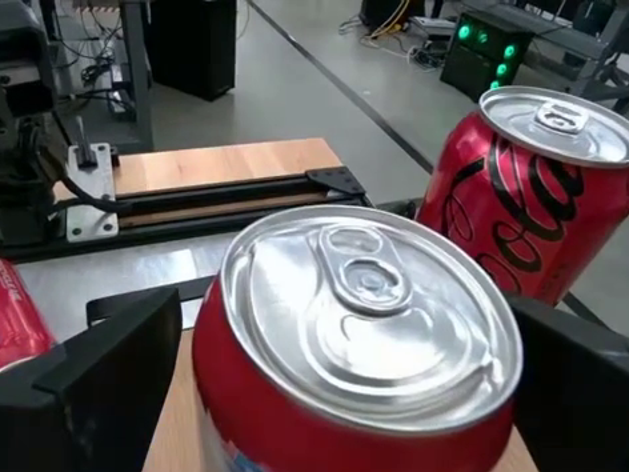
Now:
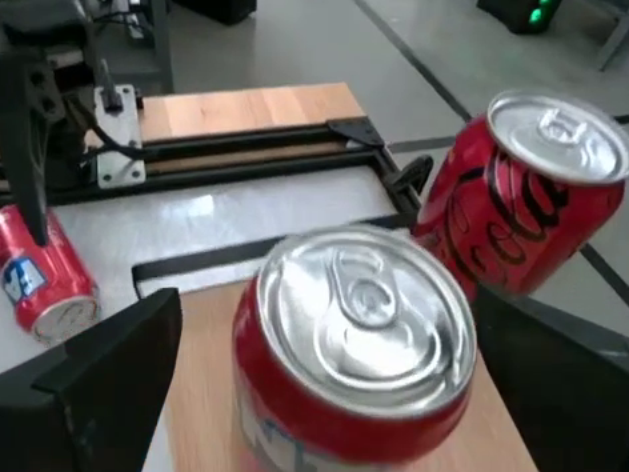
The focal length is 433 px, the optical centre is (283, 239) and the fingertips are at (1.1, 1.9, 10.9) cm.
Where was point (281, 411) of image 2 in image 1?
[259, 441]
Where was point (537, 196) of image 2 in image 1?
[548, 184]
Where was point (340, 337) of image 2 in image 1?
[335, 330]
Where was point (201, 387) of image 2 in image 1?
[170, 460]
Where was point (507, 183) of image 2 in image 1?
[511, 172]
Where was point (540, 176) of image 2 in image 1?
[548, 160]
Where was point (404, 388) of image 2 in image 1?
[430, 393]
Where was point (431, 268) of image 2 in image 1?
[442, 249]
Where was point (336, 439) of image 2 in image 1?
[342, 468]
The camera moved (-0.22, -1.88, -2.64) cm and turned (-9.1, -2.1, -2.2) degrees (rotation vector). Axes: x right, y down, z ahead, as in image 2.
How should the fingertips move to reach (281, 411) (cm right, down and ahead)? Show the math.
Same point in image 1: (259, 441)
Lens distortion: small
Without the rotation = (259, 441) rotated by (9.1, 2.1, 2.2) degrees = (270, 361)
Parallax in y = 361 − 411 = -50 px
Pixels from centre = 361 − 239 = 122 px
Depth = (focal length × move down − pixels from centre × move ahead) ÷ parallax = (433 × (-1.88) − 122 × (-2.64)) ÷ (-50) = (-814.04 − (-322.08)) ÷ (-50) = -491.96 ÷ (-50) = 9.8 cm
Right of the camera = (x − centre x) × depth ÷ focal length = (281 − 283) × 9.8 ÷ 433 = 0.0 cm
Down from the camera = (y − centre y) × depth ÷ focal length = (411 − 239) × 9.8 ÷ 433 = 3.9 cm
From the fingertips = (right, down, depth) − fingertips = (0.0, 3.9, 9.8) − (1.1, 1.9, 10.9) = (-1.1, 2.0, -1.1) cm
Between the fingers? maybe
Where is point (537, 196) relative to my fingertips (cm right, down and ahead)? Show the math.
Same point in image 1: (548, 184)
Lens distortion: small
Without the rotation = (548, 184) rotated by (9.1, 2.1, 2.2) degrees = (583, 121)
Parallax in y = 121 − 196 = -75 px
Pixels from centre = 121 − 239 = -118 px
Depth = (focal length × move down − pixels from centre × move ahead) ÷ parallax = (433 × (-1.88) − (-118) × (-2.64)) ÷ (-75) = (-814.04 − 311.52) ÷ (-75) = -1125.56 ÷ (-75) = 15.0 cm
Right of the camera = (x − centre x) × depth ÷ focal length = (537 − 283) × 15.0 ÷ 433 = 8.8 cm
Down from the camera = (y − centre y) × depth ÷ focal length = (196 − 239) × 15.0 ÷ 433 = -1.5 cm
From the fingertips = (right, down, depth) − fingertips = (8.8, -1.5, 15.0) − (1.1, 1.9, 10.9) = (7.7, -3.4, 4.1) cm
Between the fingers? no
